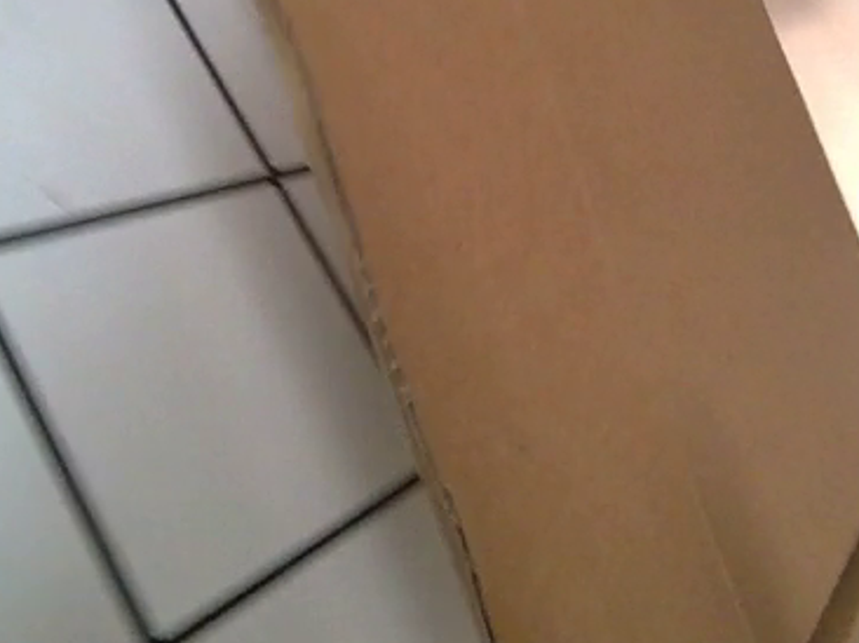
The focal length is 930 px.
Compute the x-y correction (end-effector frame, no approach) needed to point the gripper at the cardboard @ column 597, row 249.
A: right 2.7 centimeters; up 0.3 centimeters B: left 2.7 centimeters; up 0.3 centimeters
A: right 2.7 centimeters; up 0.3 centimeters
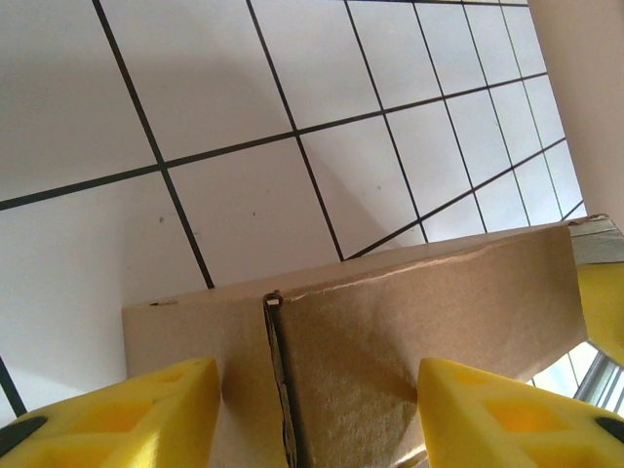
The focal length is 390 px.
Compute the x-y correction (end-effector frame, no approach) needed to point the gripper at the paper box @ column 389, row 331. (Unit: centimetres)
right 1.7 centimeters; up 1.1 centimeters
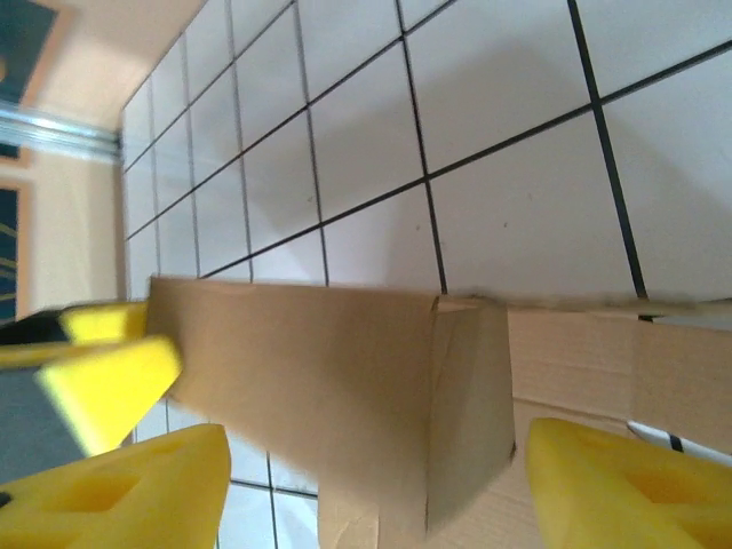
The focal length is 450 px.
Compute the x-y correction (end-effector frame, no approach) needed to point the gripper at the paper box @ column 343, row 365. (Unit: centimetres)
left 0.7 centimeters; up 0.9 centimeters
